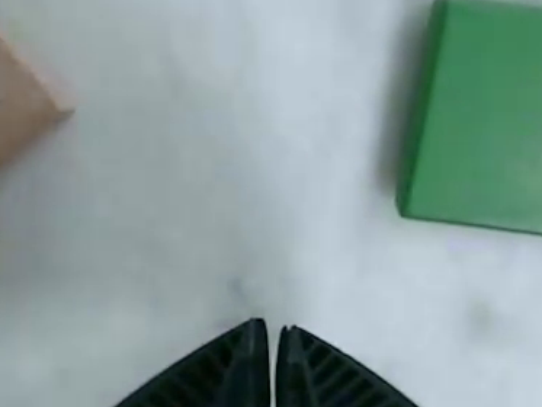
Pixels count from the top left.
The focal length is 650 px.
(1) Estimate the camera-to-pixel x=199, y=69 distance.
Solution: 112 mm
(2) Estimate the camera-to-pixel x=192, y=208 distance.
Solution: 119 mm
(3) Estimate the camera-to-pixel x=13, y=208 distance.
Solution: 121 mm
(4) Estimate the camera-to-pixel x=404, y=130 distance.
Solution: 113 mm
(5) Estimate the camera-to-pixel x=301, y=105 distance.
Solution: 113 mm
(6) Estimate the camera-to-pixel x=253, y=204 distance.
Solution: 118 mm
